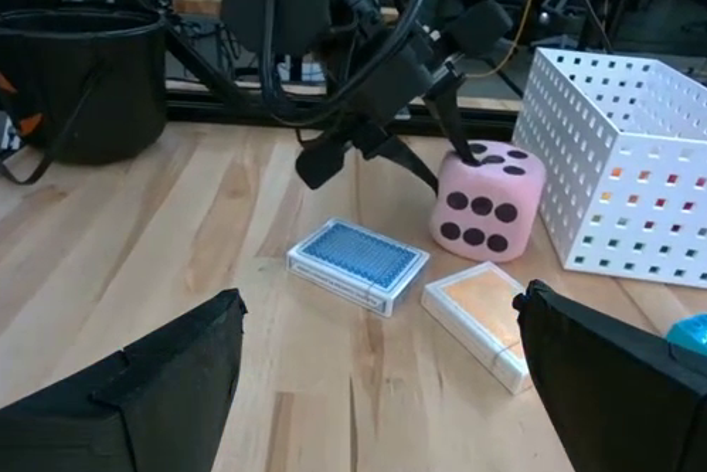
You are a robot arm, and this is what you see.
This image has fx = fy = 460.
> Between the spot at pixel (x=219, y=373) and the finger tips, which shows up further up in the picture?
the finger tips
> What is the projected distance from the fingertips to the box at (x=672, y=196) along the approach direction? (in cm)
23.0cm
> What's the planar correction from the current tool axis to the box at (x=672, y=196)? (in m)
right: 0.228m and down: 0.036m
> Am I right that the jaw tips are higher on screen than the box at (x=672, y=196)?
no
